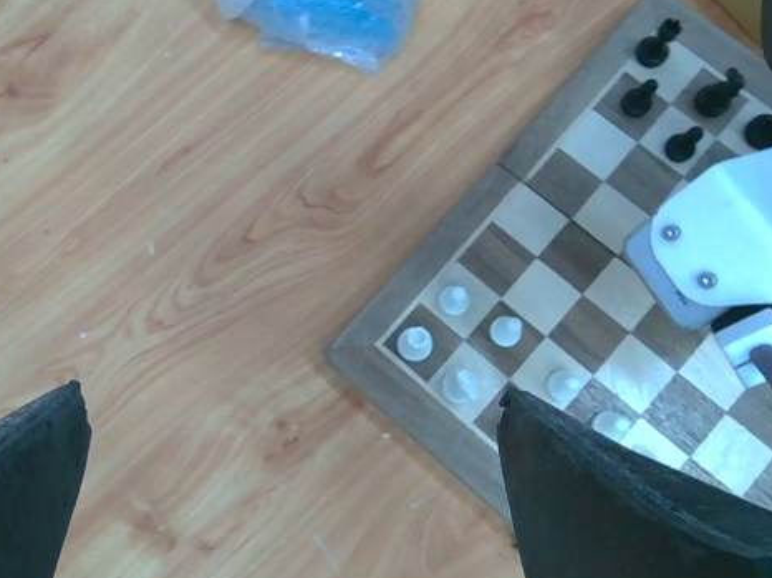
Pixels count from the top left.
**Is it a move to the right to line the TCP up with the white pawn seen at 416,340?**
yes

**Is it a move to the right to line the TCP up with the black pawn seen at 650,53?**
yes

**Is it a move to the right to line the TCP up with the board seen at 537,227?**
yes

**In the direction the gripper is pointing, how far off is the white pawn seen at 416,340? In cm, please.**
14.6 centimetres

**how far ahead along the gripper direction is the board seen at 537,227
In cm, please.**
20.0 centimetres

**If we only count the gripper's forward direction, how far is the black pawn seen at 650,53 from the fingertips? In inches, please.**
11.0 inches

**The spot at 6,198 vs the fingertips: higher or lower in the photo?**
higher

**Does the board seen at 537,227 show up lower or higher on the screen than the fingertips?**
higher

